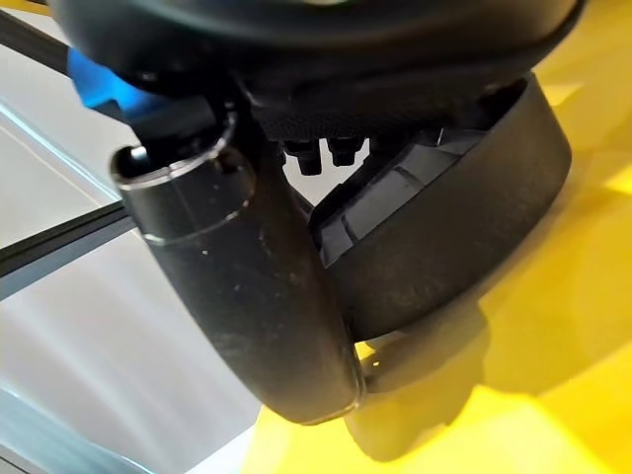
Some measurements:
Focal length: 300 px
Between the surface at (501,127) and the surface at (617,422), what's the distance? 8.4 centimetres
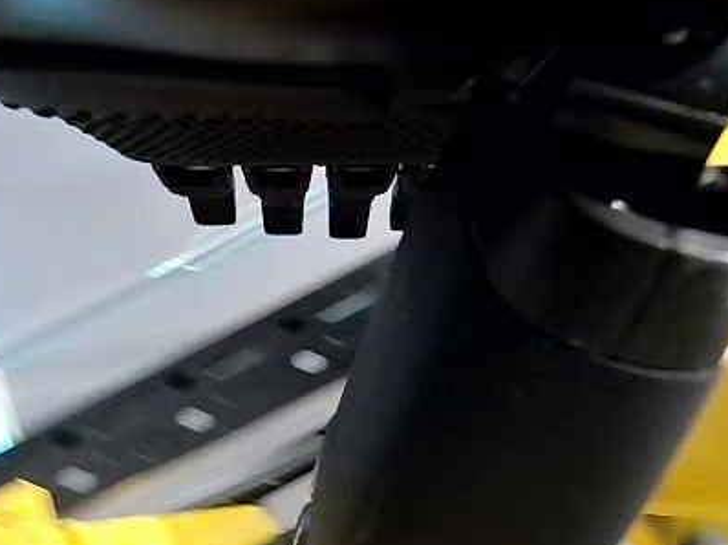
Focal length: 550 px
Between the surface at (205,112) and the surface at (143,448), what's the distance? 24.0 centimetres
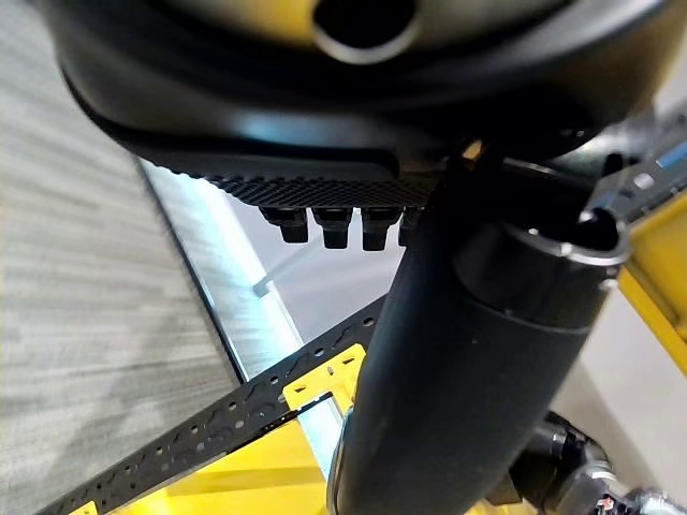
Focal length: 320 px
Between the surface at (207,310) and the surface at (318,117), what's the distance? 111.0 centimetres
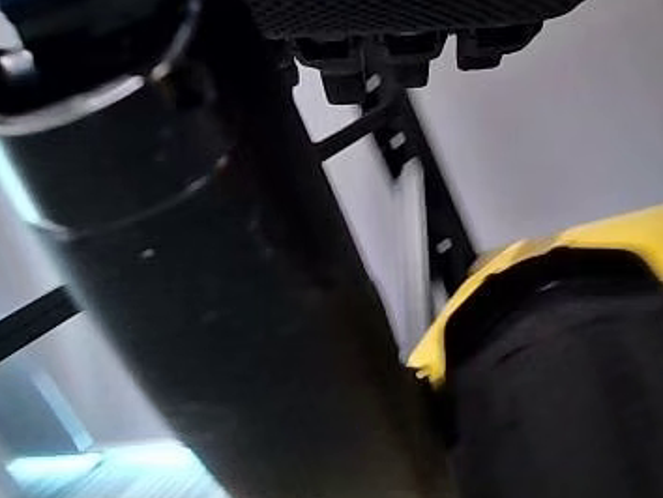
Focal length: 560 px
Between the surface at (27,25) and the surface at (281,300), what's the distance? 3.5 centimetres
